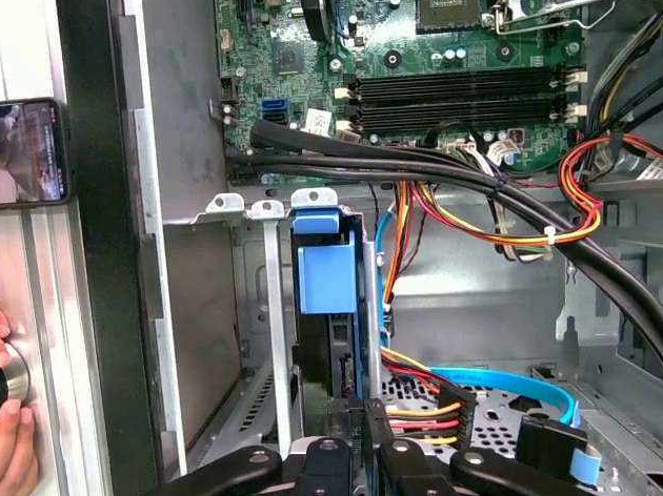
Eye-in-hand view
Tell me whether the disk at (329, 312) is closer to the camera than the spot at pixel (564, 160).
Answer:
yes
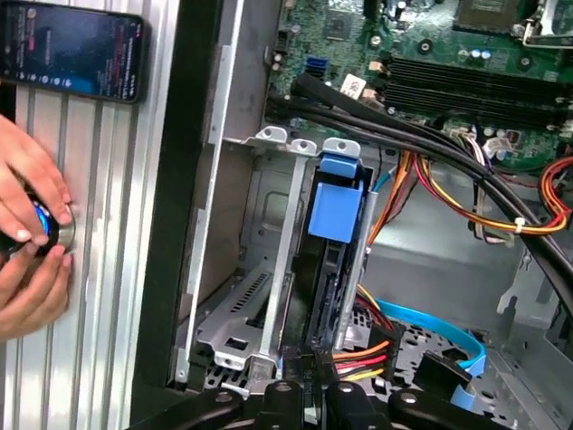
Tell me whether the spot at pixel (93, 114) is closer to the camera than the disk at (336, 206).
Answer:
no
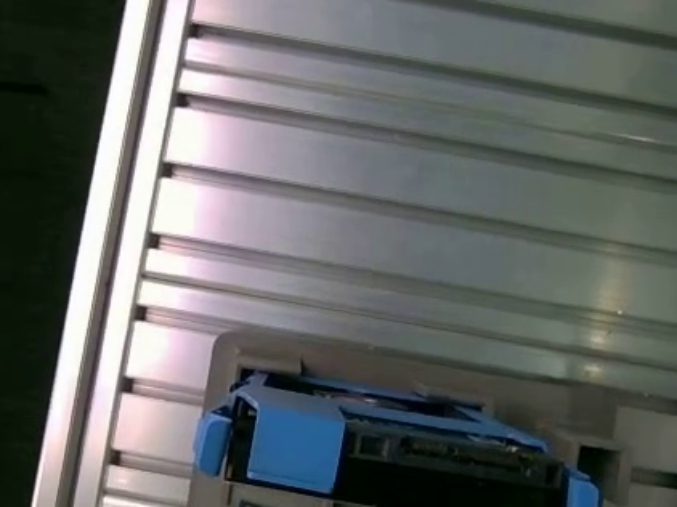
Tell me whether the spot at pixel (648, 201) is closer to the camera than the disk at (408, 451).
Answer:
no
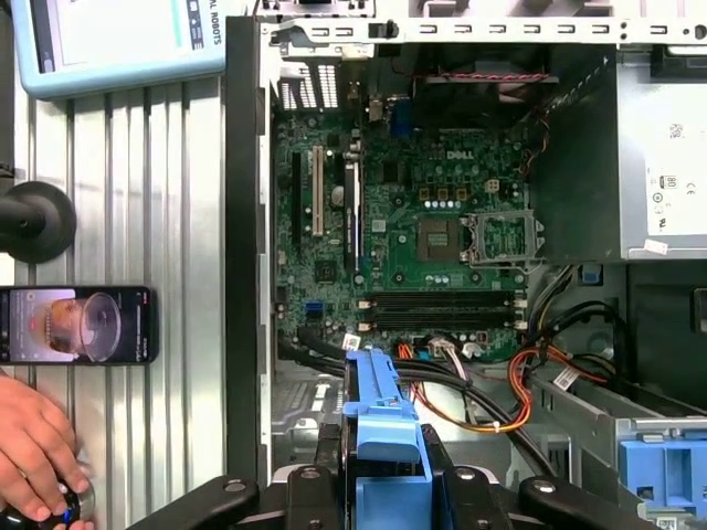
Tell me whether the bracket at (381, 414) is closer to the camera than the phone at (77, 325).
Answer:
yes
